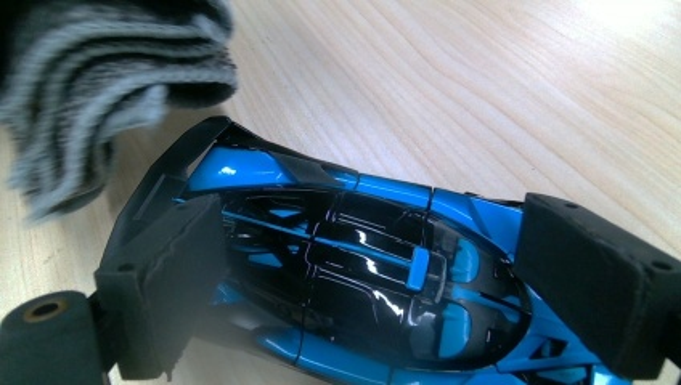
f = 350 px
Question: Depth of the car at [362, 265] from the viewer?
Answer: Seen from the camera, the car at [362, 265] lies at a depth of 9.7 cm.

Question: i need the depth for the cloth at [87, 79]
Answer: Along the camera's viewing axis, the cloth at [87, 79] is 10.5 cm out.

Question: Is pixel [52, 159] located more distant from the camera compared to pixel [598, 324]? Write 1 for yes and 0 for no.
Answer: 1

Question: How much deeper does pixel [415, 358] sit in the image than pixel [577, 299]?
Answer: Depth-wise, pixel [415, 358] exceeds pixel [577, 299] by 2.2 cm.

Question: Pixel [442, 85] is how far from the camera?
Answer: The depth of pixel [442, 85] is 16.9 cm.

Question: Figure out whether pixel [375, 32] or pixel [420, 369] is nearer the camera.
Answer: In this photo, of pixel [420, 369] and pixel [375, 32], the one closer to the camera is pixel [420, 369].

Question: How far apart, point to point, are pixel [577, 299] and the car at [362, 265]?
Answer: Going straight from pixel [577, 299] to the car at [362, 265] covers 5.0 cm.

